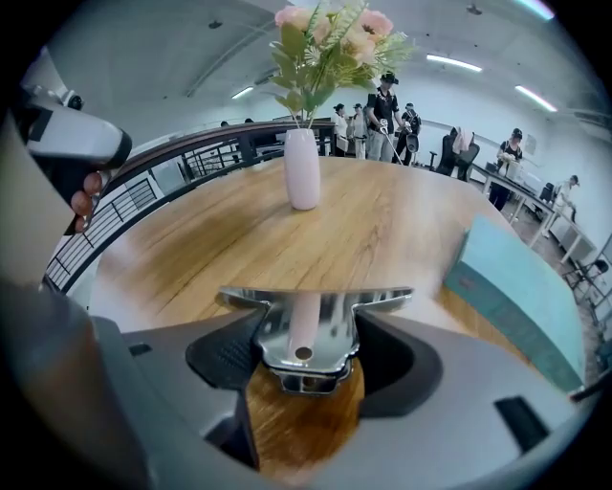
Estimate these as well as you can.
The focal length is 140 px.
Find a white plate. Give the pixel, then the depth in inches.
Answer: no white plate in view
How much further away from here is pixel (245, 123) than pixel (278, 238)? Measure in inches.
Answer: 19.4 in
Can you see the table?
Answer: yep
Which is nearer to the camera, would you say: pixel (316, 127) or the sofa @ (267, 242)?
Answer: not in this picture
